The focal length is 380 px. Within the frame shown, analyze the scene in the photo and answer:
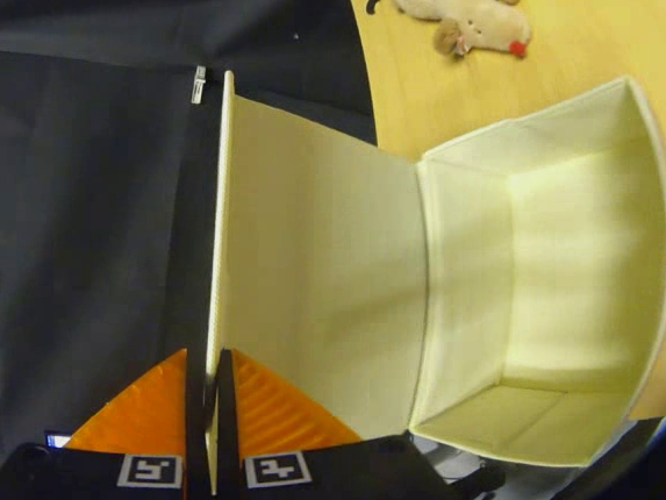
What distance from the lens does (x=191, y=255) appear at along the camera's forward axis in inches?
31.00

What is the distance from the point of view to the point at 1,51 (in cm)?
53.2

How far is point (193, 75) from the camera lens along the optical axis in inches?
31.68

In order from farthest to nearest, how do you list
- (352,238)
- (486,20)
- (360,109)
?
(360,109), (486,20), (352,238)

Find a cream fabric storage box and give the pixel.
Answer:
(552, 277)

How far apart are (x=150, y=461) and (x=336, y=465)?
0.043 metres

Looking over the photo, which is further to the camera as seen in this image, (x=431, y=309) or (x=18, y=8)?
(x=18, y=8)

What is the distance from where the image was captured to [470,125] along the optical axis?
0.462 metres

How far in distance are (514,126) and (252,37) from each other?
781 mm

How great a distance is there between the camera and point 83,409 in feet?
2.084

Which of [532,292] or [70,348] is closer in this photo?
[532,292]

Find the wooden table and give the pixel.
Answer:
[622,45]

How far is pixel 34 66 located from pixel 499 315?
1.046 meters

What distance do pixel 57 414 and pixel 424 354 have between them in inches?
30.51

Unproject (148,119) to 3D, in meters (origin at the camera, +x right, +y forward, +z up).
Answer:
(-0.410, 0.745, 0.342)

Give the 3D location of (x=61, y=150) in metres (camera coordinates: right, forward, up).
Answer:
(-0.572, 0.635, 0.237)

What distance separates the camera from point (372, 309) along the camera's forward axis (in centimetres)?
26.1

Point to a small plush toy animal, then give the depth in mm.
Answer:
[463, 6], 357 mm

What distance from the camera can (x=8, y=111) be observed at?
56.0 cm

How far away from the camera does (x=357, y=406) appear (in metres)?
0.252
